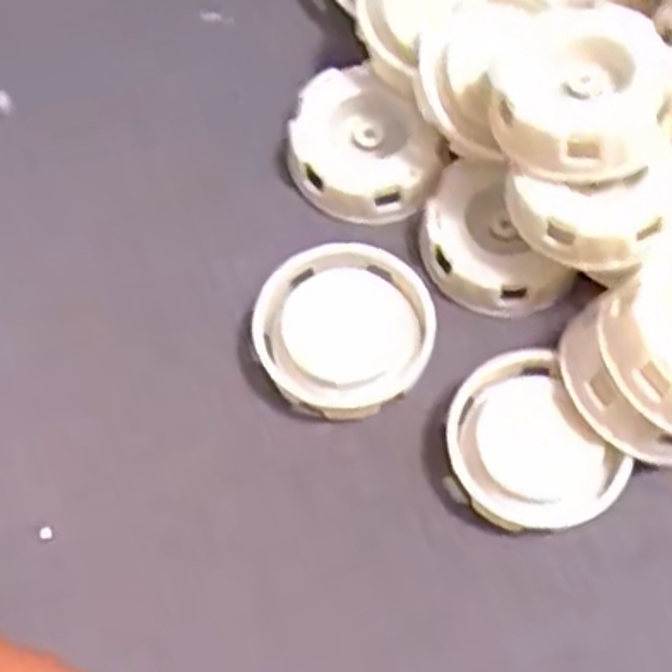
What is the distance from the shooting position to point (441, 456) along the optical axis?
1.226ft

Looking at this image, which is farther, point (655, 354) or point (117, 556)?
point (117, 556)

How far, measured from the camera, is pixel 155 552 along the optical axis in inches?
14.43

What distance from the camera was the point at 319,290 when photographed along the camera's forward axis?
15.27 inches

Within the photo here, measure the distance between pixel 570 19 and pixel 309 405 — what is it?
16.2 centimetres

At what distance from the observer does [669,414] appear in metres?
0.326

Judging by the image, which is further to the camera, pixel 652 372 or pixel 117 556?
pixel 117 556

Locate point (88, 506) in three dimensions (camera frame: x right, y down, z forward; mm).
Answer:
(-88, 62, 374)

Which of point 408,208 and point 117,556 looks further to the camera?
point 408,208

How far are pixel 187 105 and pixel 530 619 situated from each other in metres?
0.269

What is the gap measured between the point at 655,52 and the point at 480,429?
14.0 centimetres

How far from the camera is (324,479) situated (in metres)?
0.378

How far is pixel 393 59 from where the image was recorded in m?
0.401

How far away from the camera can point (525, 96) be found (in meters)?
0.364

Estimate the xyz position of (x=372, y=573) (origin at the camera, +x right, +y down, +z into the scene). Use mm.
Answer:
(13, 84, 359)

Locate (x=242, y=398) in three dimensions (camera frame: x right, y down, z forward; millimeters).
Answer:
(-35, 24, 393)

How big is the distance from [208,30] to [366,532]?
0.238 meters

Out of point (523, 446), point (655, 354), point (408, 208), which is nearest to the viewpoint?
point (655, 354)

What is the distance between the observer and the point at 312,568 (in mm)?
360

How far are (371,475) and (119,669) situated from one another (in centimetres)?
11.0

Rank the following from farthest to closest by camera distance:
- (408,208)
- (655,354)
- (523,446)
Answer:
(408,208), (523,446), (655,354)

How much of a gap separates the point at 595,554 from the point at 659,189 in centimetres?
12.8

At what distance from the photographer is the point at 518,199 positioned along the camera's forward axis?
367 millimetres
